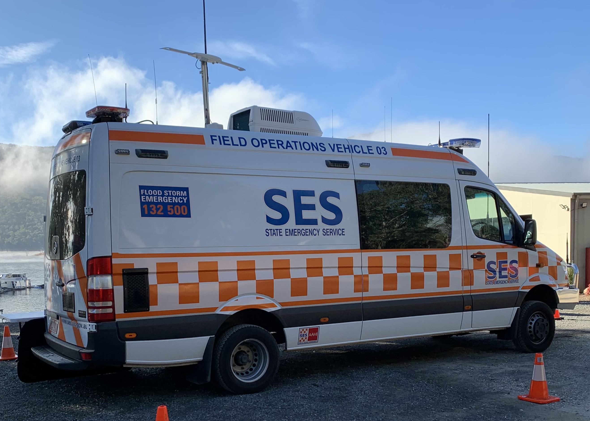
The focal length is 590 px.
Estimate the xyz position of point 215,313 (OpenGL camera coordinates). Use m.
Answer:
(-0.75, -0.98, -5.60)

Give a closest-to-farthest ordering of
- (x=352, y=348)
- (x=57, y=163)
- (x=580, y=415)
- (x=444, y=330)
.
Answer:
(x=580, y=415) < (x=57, y=163) < (x=444, y=330) < (x=352, y=348)

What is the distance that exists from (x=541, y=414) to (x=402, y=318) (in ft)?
6.40

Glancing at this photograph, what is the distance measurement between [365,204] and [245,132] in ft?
5.28

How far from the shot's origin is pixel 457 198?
7.39 meters

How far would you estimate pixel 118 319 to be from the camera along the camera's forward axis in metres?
5.14

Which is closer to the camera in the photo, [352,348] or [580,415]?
[580,415]

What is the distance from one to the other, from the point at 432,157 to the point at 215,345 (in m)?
3.56

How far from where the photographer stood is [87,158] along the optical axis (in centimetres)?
530

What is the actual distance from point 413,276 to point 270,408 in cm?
243

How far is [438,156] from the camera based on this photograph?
7421mm

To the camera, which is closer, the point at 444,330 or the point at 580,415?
the point at 580,415

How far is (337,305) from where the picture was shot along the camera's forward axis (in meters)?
6.34

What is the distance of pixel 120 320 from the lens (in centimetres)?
516

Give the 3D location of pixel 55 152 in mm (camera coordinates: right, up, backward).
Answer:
(-2503, 610, -6145)

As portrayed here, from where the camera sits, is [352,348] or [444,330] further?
[352,348]

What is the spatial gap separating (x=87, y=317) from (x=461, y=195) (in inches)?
184

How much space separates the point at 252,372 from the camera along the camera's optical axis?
592cm

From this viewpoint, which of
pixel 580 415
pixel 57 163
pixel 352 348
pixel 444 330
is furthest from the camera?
pixel 352 348

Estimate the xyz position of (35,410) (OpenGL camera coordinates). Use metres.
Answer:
(-2.37, -1.83, -5.40)

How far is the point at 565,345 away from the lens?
335 inches

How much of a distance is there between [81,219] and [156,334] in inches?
48.5

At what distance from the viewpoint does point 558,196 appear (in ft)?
72.4
